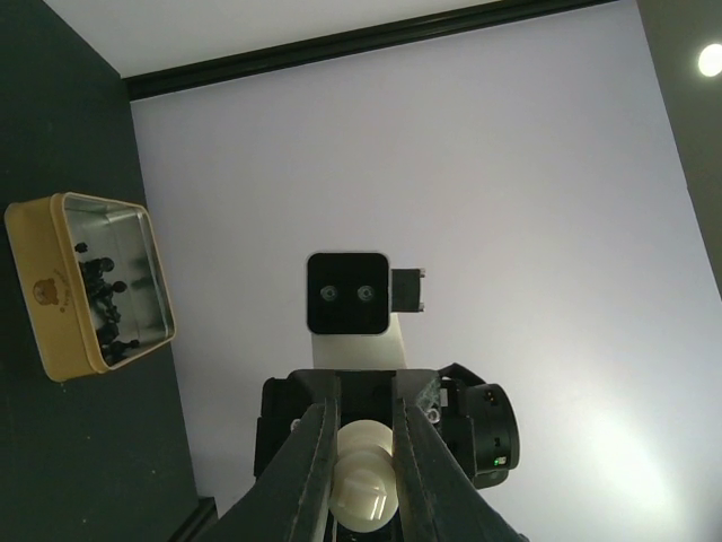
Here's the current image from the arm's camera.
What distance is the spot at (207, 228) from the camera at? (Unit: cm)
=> That's 77.4 cm.
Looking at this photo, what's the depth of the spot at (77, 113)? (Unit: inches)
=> The depth is 22.8 in.
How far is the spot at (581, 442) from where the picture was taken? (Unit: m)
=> The depth is 0.750 m.
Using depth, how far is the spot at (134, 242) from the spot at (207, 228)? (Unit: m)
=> Looks like 0.188 m.
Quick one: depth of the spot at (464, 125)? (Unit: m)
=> The camera is 0.797 m from the spot at (464, 125).
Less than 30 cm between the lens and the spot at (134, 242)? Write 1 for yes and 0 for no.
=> 0
